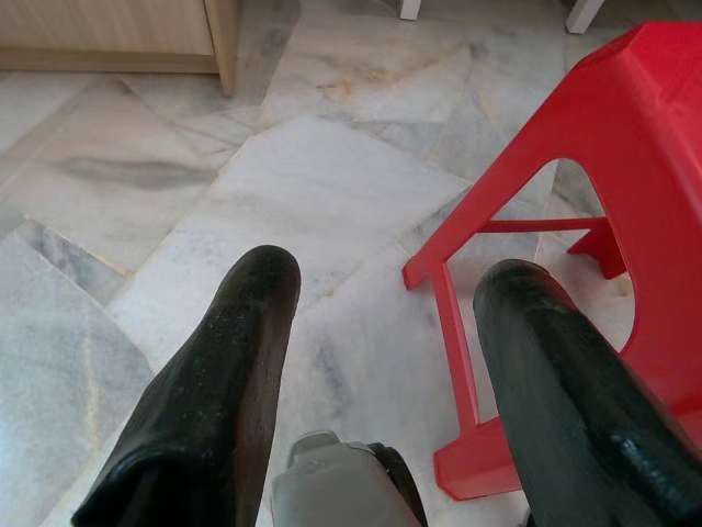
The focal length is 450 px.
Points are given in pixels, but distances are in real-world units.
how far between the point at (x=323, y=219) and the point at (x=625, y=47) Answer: About 502 mm apart.
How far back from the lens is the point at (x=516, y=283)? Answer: I'd say 90 mm.
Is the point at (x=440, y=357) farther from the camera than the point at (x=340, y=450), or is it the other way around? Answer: The point at (x=440, y=357) is more distant.
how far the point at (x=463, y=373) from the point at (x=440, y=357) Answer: Close to 133 mm.
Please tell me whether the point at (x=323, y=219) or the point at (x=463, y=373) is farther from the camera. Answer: The point at (x=323, y=219), it's more distant.
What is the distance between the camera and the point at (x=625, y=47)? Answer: Somewhere near 281 mm.
